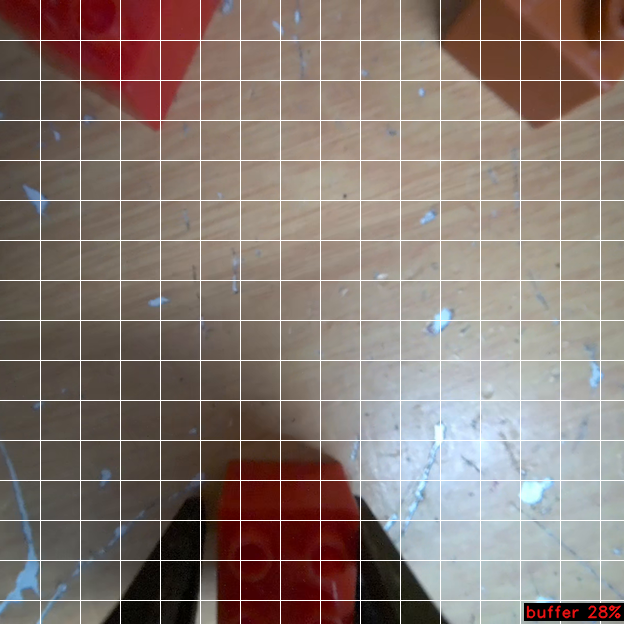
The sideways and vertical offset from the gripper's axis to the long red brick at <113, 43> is 0.028 meters left and 0.101 meters up.
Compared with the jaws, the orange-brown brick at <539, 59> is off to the right.
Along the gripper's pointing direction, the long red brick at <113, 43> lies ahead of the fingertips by 0.015 meters.
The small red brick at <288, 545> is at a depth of 0.076 meters.
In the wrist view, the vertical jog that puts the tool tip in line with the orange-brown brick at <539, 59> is 0.100 meters up.
